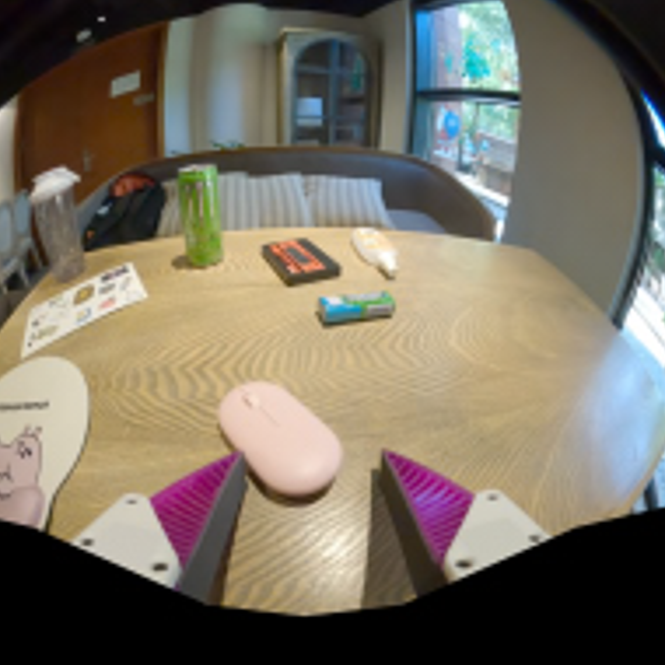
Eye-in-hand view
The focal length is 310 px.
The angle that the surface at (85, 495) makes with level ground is 0 degrees.
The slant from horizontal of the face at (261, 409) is 4 degrees.
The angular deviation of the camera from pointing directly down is 52 degrees.
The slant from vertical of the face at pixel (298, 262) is 89 degrees.
